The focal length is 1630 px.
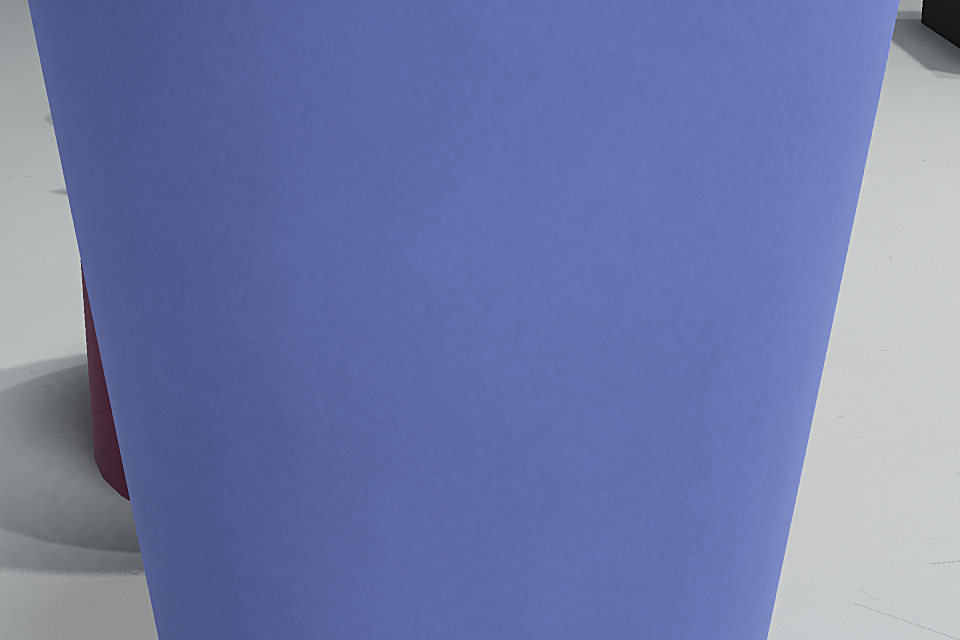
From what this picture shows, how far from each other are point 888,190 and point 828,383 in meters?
0.208

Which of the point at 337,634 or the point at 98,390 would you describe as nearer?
the point at 337,634

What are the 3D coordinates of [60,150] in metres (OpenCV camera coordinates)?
(-0.042, -0.017, 0.162)

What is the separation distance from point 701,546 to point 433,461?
30 millimetres

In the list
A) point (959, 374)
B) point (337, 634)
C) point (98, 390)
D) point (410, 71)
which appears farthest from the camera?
point (959, 374)

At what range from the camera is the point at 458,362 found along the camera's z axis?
141mm

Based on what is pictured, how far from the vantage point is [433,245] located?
0.448 ft

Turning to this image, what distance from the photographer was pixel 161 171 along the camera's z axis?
143 mm

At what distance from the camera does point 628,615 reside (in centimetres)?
15.6

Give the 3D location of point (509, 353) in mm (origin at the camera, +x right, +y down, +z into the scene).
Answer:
(3, 3, 141)

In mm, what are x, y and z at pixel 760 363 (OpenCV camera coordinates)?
(26, 4, 154)

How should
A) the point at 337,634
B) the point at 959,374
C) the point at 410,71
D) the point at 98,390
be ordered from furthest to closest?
the point at 959,374 → the point at 98,390 → the point at 337,634 → the point at 410,71

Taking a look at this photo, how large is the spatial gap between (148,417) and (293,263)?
0.029m

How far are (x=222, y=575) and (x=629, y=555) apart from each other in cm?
4.0

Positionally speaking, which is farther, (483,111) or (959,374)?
(959,374)

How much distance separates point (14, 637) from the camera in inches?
9.65

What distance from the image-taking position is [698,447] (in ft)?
0.499

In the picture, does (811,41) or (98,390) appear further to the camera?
(98,390)

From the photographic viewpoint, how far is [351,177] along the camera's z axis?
0.443 ft

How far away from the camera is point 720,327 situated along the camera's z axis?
14.8 centimetres

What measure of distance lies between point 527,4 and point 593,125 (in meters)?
0.012

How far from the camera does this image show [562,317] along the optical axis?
0.140 metres
